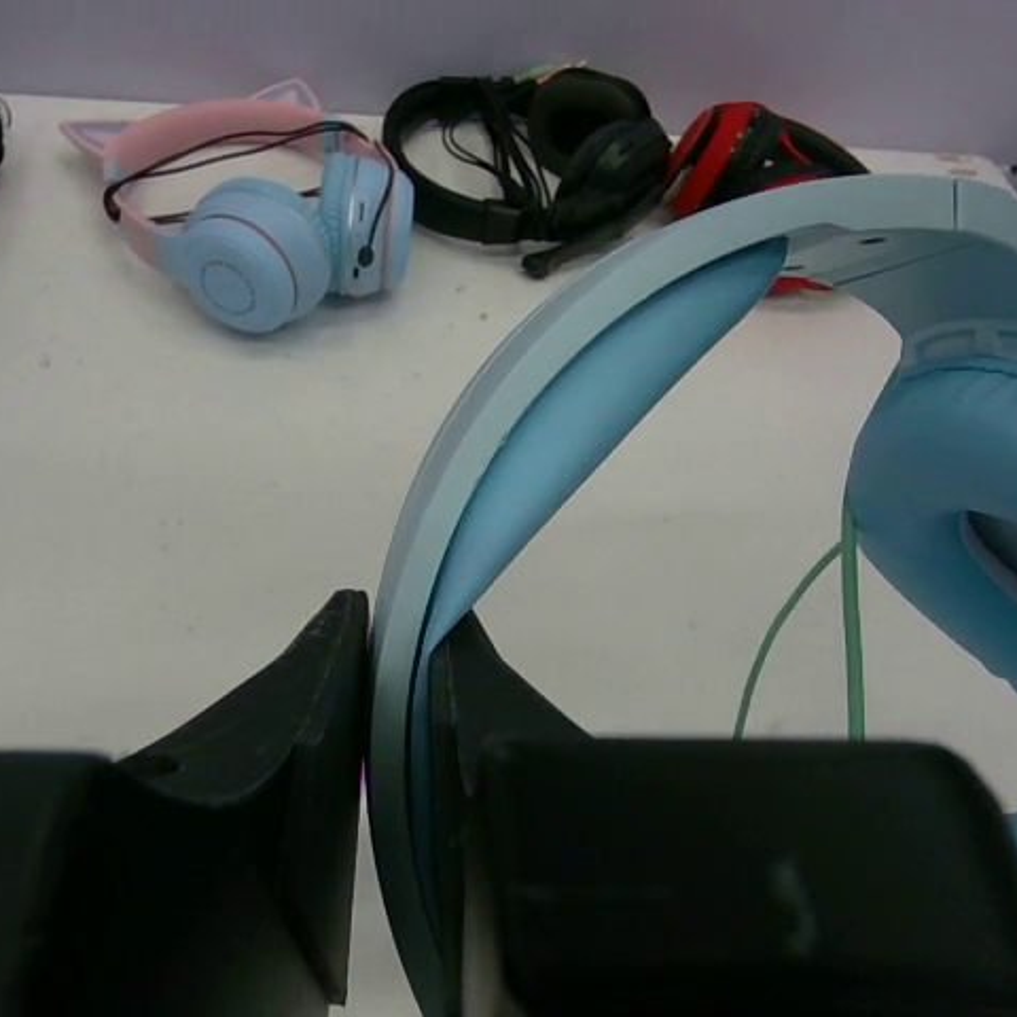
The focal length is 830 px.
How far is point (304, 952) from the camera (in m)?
0.07
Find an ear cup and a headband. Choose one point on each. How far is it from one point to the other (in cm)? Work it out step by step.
Ear cup: at (248, 255), depth ≈ 42.6 cm
Headband: at (973, 274), depth ≈ 13.9 cm
Offset across the image ≈ 20.9 cm
Depth offset = 42.6 − 13.9 = 28.7 cm
Straight-line distance = √(offset across the image² + depth offset²) = √(20.9² + 28.7²) = 35.5 cm
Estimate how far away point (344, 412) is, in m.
0.47
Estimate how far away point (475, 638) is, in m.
0.12
